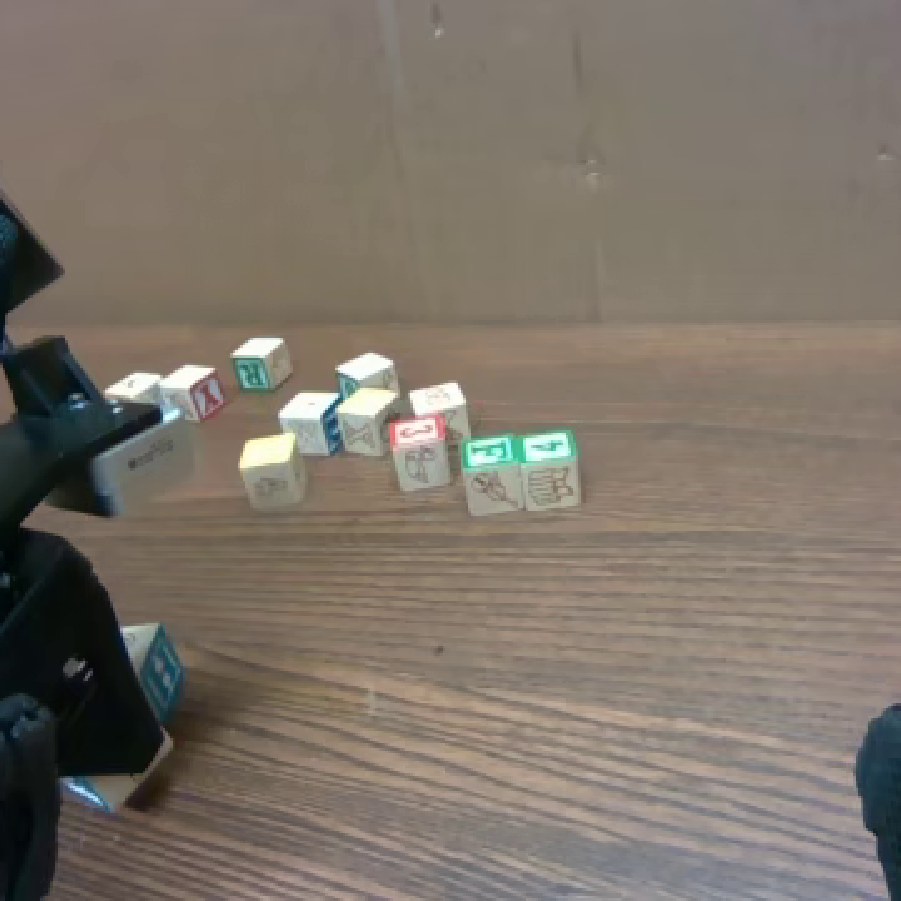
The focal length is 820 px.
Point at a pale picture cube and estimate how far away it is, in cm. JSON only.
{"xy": [421, 459], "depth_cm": 45.8}
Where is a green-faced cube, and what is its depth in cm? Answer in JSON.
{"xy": [494, 486], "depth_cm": 42.8}
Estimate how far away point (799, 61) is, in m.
0.507
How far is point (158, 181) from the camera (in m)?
0.719
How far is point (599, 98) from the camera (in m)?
0.558
